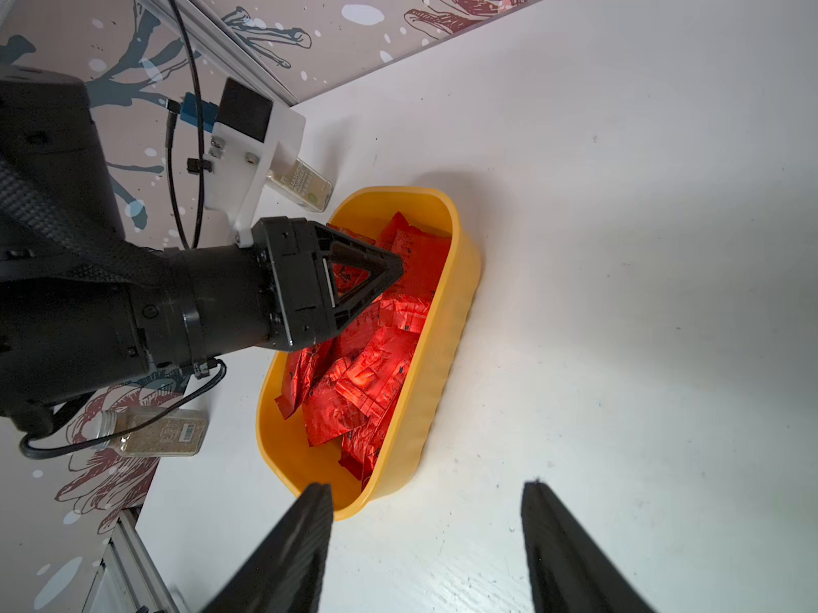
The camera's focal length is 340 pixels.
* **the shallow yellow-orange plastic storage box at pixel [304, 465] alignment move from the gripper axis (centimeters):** 10.4 left and 16.1 down
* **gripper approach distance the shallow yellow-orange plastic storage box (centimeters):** 14.4
